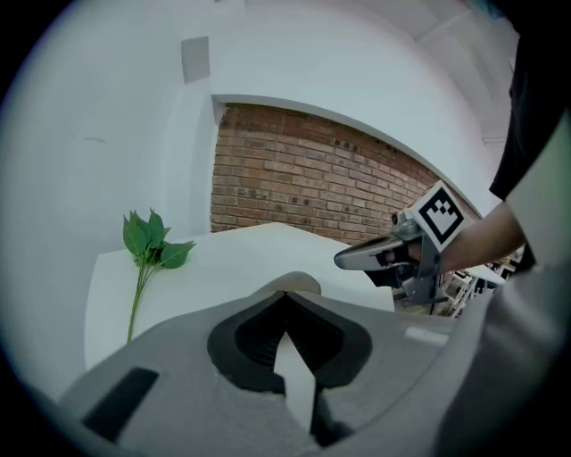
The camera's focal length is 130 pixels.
what is distance of the spot at pixel (198, 250) to the camera
I need it in inches.
13.6 in
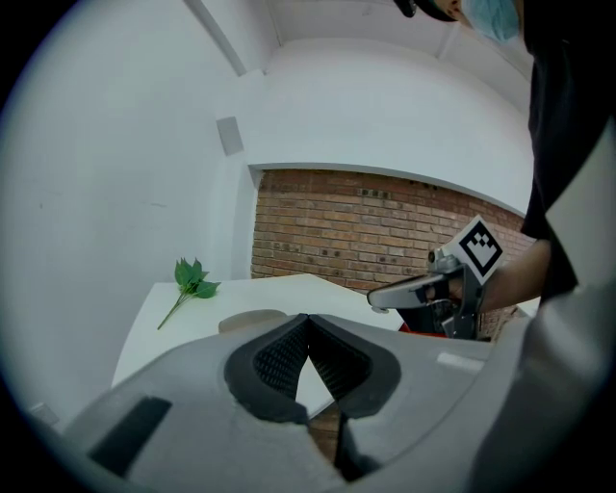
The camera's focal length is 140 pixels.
what is distance of the spot at pixel (188, 278) to the camera
I need it in inches.
15.5 in
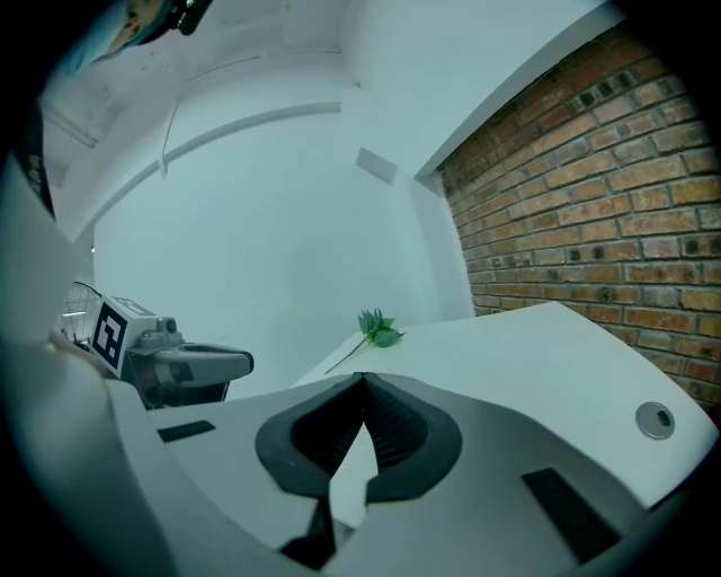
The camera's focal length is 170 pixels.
what is distance of the spot at pixel (310, 218) to the camera
I need it in inches.
31.6 in
